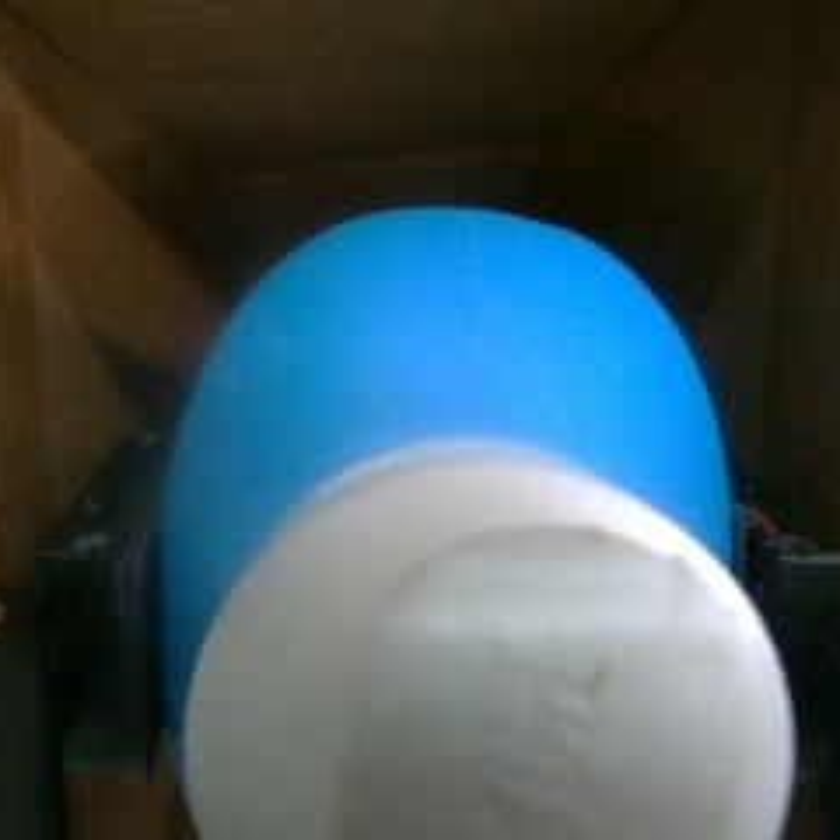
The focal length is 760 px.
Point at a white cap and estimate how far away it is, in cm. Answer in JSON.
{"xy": [484, 673], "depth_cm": 5.5}
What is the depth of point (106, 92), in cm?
12.5
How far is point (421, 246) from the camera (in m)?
0.078
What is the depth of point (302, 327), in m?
0.076
